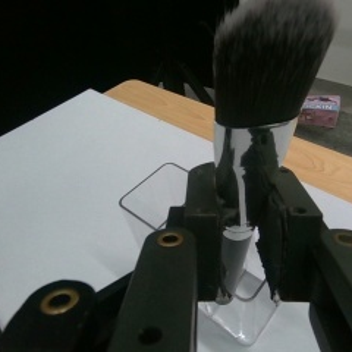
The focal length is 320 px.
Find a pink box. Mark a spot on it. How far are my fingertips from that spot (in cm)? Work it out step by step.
Where the fingertips would meet: at (232, 194), depth ~ 11.2 cm
Pink box: at (320, 112), depth ~ 142.2 cm
Ahead = object depth - fingertip depth = 142.2 - 11.2 = 131.0 cm
Right of the fingertips ~ 49.6 cm
Down from the fingertips ~ -28.9 cm
Distance = sqrt(ahead**2 + right**2 + down**2) = sqrt(131.0**2 + 49.6**2 + (-28.9)**2) = 143.0 cm
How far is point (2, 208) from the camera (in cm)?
40.4
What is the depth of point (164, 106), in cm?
58.7
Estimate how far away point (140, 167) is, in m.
0.44
